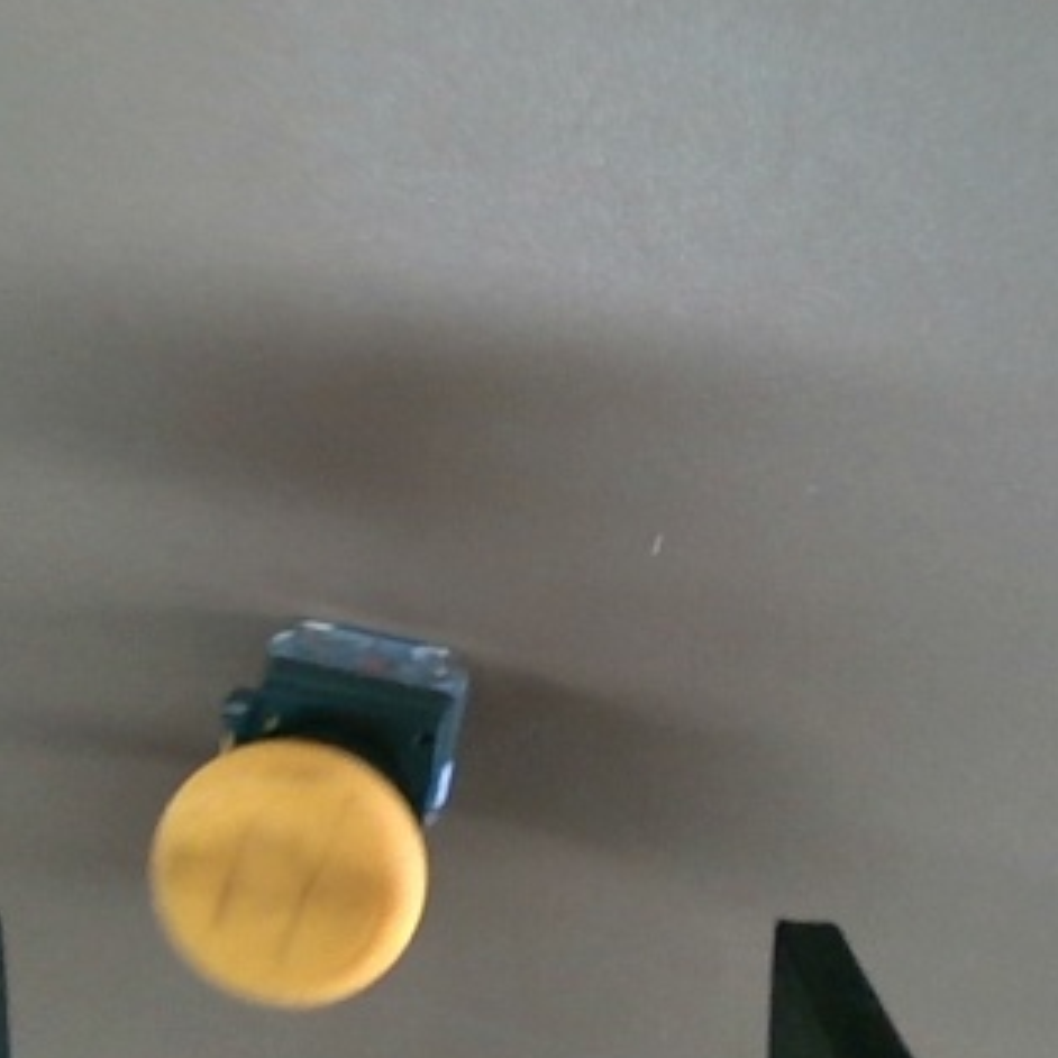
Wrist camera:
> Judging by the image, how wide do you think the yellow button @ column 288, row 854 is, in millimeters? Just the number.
39
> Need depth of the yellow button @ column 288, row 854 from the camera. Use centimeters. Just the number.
17.9
